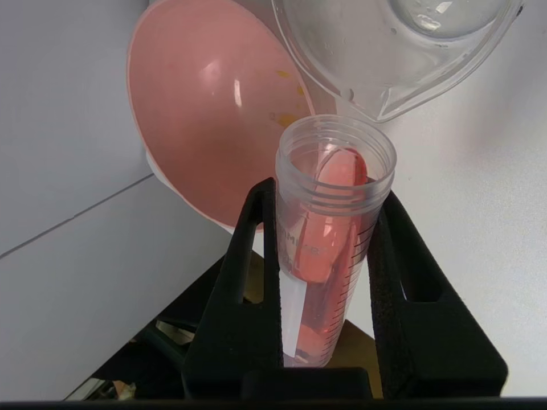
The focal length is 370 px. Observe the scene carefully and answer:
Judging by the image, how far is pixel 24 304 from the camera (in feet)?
1.294

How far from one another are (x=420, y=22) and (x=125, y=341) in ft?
2.268

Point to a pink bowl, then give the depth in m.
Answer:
[201,113], 0.291 m

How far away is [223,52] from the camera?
26.0 centimetres

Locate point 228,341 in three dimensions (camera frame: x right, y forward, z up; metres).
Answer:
(-0.009, 0.071, -0.026)

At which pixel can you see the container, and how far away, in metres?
[396, 56], 0.219 metres

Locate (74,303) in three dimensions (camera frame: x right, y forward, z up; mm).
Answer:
(-250, 472, -124)

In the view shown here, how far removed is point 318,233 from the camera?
4.09 inches

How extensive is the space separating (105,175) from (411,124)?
30.3 cm

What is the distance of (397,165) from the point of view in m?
0.254

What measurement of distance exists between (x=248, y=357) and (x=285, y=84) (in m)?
0.228

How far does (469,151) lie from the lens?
0.222 meters

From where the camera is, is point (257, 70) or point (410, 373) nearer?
point (410, 373)

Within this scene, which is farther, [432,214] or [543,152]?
[432,214]

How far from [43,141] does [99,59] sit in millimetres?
80

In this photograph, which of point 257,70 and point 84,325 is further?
point 84,325

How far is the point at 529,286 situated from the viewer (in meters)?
0.240

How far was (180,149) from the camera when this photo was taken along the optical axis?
0.289 metres

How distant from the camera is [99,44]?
29.3 centimetres
